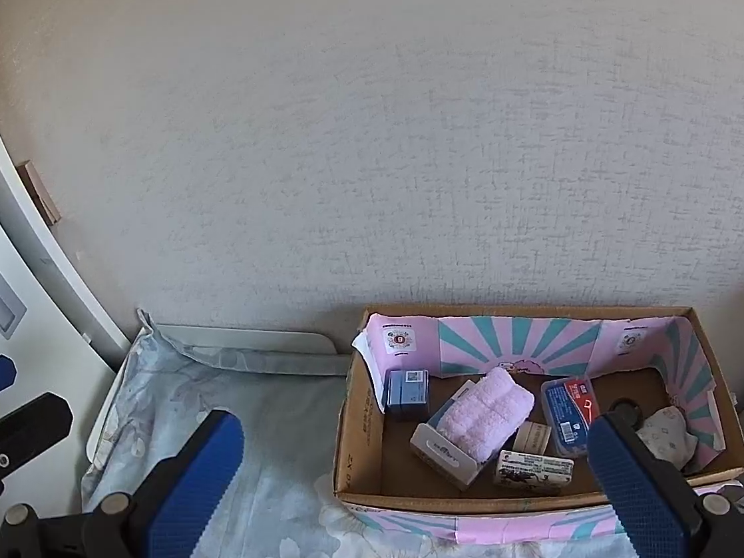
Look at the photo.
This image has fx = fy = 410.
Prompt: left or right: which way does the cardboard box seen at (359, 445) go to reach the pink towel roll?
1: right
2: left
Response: 1

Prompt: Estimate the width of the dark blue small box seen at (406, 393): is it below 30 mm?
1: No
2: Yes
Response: 1

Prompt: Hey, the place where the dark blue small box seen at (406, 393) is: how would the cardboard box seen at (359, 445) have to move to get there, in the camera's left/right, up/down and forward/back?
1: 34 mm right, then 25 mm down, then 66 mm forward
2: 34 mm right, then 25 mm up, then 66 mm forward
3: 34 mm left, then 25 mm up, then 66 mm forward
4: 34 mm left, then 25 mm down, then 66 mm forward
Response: 2

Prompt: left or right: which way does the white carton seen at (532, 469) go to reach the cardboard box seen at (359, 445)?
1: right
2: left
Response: 2

